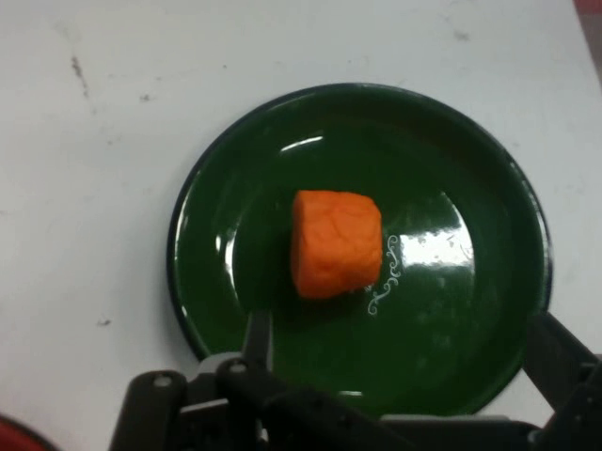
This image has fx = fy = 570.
Camera-to-glossy green plate at (x=488, y=309) range?
A: 478 mm
B: 324 mm
C: 1042 mm
D: 706 mm
-> B
Is pixel (x=364, y=106) less than 800 mm from the camera?
A: Yes
B: No
-> A
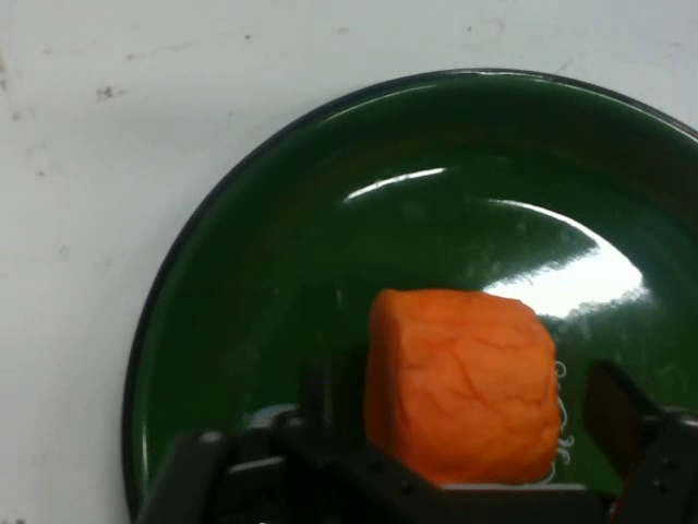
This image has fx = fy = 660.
Camera-to-orange block at (x=458, y=382) range?
A: 529 mm
B: 303 mm
C: 173 mm
-> C
Is pixel (x=111, y=355) less than 400 mm from the camera?
A: No
B: Yes
-> B
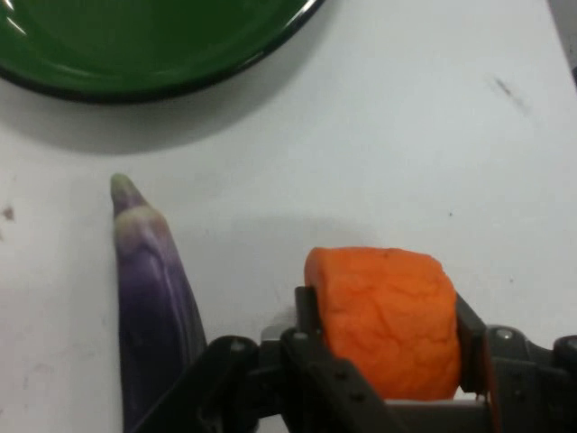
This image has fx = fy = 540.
Camera-to-pixel (x=379, y=71) range?
A: 499 mm
B: 1001 mm
C: 2007 mm
D: 249 mm
-> D
Is the green plate at (x=135, y=45) less than 100 mm from the camera?
A: Yes
B: No
-> B
